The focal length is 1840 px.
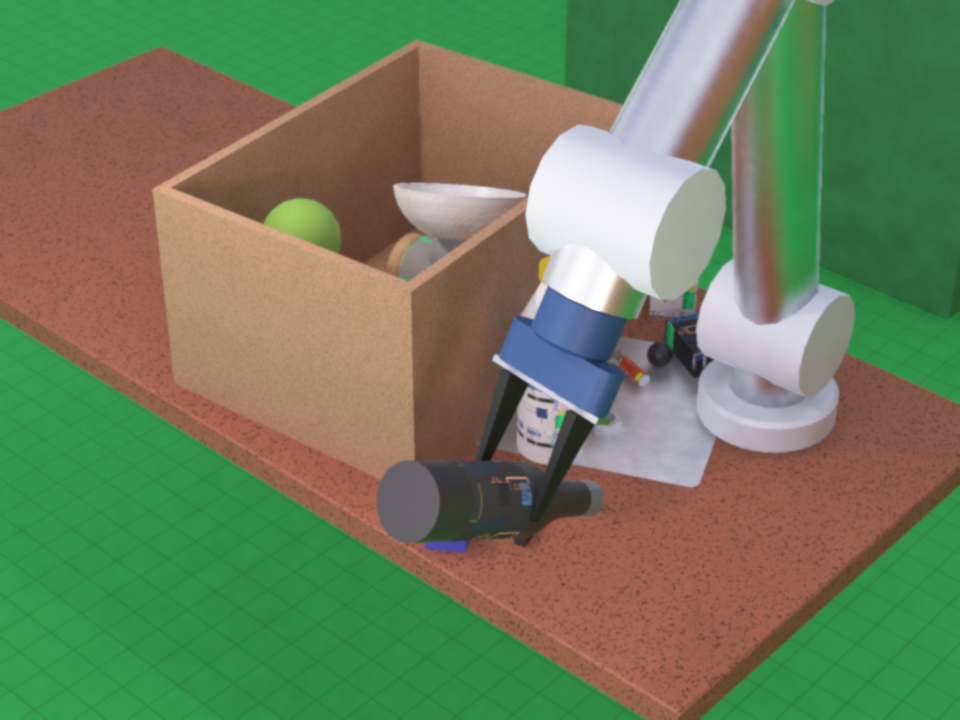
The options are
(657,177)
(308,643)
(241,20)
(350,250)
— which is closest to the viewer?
(657,177)

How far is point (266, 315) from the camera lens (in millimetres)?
1680

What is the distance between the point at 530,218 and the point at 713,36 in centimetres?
19.3

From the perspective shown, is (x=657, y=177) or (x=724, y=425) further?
(x=724, y=425)

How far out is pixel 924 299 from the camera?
3081mm

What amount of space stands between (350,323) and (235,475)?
3.785ft

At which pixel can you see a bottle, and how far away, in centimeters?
(474,500), 134.3 centimeters

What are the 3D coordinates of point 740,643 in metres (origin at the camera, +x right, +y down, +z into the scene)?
(0.215, 0.234, 1.515)

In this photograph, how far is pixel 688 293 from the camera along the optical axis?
1.899 meters

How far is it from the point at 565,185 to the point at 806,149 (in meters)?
0.302

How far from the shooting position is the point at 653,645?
4.964 feet

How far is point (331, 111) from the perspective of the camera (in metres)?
1.859

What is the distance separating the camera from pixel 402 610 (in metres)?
2.482

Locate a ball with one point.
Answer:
(659,354)

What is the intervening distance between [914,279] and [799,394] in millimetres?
1458

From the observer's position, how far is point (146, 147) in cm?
222.3

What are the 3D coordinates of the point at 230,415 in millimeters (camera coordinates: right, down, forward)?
(-241, 54, 1774)

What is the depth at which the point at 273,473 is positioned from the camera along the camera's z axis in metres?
1.716

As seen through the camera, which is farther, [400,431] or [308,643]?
[308,643]
